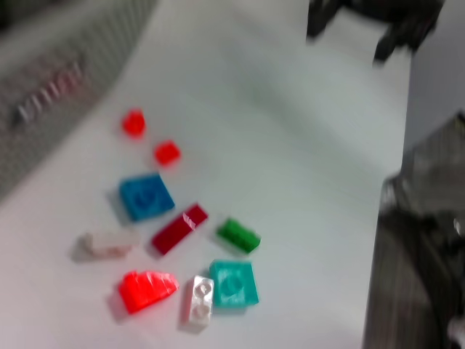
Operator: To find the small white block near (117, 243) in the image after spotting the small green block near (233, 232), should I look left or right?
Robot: left
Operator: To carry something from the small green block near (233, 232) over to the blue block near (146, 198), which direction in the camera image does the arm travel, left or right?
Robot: left
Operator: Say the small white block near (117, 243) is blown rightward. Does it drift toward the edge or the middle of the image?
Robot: the middle
